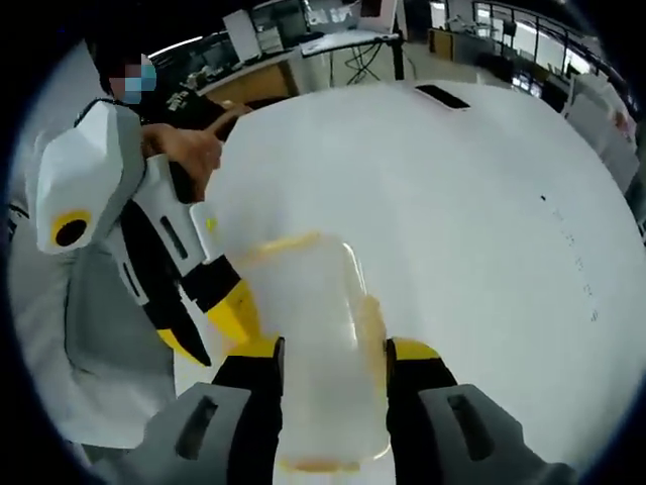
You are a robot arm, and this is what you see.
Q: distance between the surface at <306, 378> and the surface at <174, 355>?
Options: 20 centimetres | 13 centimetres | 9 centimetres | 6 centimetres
20 centimetres

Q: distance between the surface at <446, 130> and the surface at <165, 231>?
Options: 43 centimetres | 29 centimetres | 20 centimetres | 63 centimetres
43 centimetres

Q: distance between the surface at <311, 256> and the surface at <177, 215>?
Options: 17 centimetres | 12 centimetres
17 centimetres

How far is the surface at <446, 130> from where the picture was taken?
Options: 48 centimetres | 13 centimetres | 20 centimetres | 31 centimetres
31 centimetres

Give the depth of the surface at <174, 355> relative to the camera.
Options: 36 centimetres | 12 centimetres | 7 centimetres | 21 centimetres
21 centimetres

